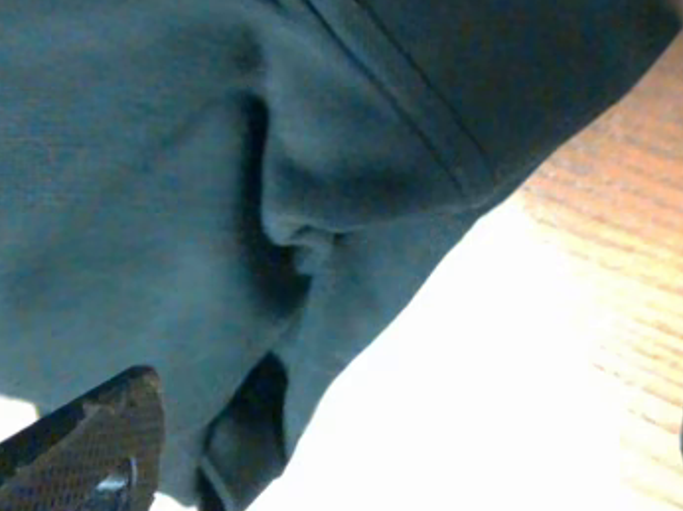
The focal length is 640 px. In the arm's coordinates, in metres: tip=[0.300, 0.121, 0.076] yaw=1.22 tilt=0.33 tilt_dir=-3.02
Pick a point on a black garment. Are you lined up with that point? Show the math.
Black garment: pixel (200, 60)
Going straight down, the gripper lands at: (474, 270)
Error right in the image: about -0.070 m
Error up in the image: about 0.057 m
Image right, in the arm's axes = (cos(yaw), sin(yaw)) = (cos(1.22), sin(1.22)) = (0.344, 0.939)
Image up, in the arm's axes = (-sin(yaw), cos(yaw)) = (-0.939, 0.344)
Move = error right * image right + error up * image up = -0.070 * (0.344, 0.939) + 0.057 * (-0.939, 0.344) = (-0.078, -0.046) m
New position = tip + move = (0.300, 0.121) + (-0.078, -0.046) = (0.222, 0.075) m
Distance to move = sqrt((-0.078)^2 + (-0.046)^2) = 0.091 m
Lined up (within 0.02 m)? 0.091 >= 0.02, so no
